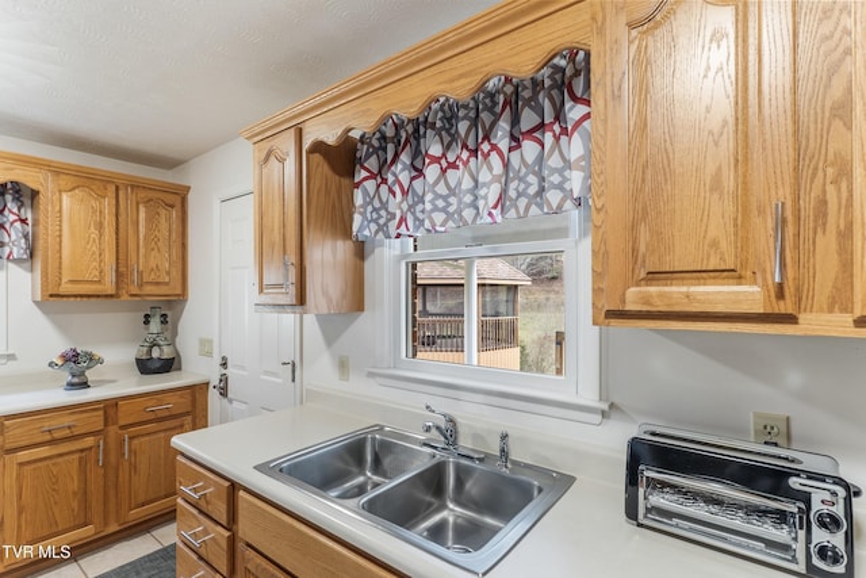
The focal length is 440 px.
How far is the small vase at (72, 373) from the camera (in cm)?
246.3
